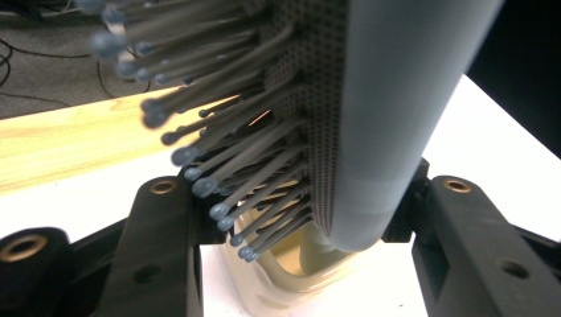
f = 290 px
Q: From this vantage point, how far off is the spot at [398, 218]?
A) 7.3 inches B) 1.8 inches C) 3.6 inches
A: C
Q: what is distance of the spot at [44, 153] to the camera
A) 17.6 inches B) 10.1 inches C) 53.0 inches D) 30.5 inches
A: B
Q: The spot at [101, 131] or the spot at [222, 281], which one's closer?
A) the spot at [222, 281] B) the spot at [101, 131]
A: A
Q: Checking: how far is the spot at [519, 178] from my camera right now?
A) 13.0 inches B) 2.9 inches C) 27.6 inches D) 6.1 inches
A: A
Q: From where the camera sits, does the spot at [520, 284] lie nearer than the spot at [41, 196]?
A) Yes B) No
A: A
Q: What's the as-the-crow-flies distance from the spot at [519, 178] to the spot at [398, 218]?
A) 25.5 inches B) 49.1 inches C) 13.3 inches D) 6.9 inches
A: C
